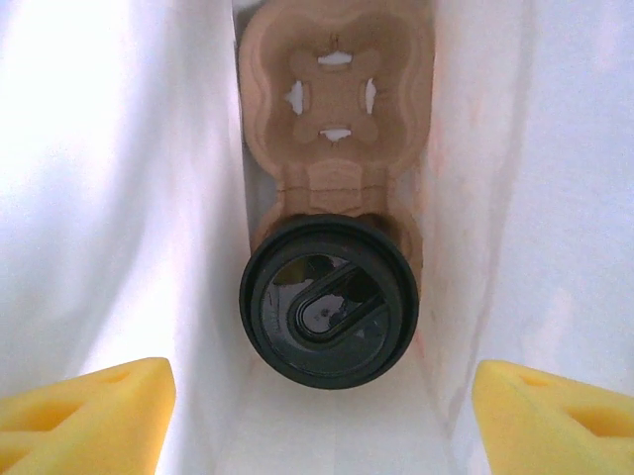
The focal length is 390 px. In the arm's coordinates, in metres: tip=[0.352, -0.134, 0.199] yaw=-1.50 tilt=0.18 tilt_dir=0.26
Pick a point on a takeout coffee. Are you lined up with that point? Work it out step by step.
Takeout coffee: pixel (329, 302)
Spot straight below the gripper: (329, 259)
Error right in the image ≈ -0.001 m
Error up in the image ≈ -0.023 m
Image right, in the arm's axes = (cos(yaw), sin(yaw)) = (cos(-1.50), sin(-1.50)) = (0.071, -0.997)
Image up, in the arm's axes = (-sin(yaw), cos(yaw)) = (0.997, 0.071)
Move = error right * image right + error up * image up = -0.001 * (0.071, -0.997) + (-0.023) * (0.997, 0.071) = (-0.023, -0.001) m
Goal = tip + move = (0.352, -0.134) + (-0.023, -0.001) = (0.329, -0.135) m
Length of the move = sqrt((-0.023)^2 + (-0.001)^2) = 0.023 m
Lined up (within 0.02 m)? 0.023 >= 0.02, so no
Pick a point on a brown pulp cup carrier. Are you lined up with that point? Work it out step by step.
Brown pulp cup carrier: pixel (334, 99)
Spot straight below the gripper: (329, 259)
Error right in the image ≈ 0.000 m
Error up in the image ≈ 0.072 m
Image right, in the arm's axes = (cos(yaw), sin(yaw)) = (cos(-1.50), sin(-1.50)) = (0.071, -0.997)
Image up, in the arm's axes = (-sin(yaw), cos(yaw)) = (0.997, 0.071)
Move = error right * image right + error up * image up = 0.000 * (0.071, -0.997) + 0.072 * (0.997, 0.071) = (0.072, 0.005) m
Goal = tip + move = (0.352, -0.134) + (0.072, 0.005) = (0.424, -0.129) m
Length of the move = sqrt(0.072^2 + 0.005^2) = 0.072 m
Lined up (within 0.02 m)? 0.072 >= 0.02, so no
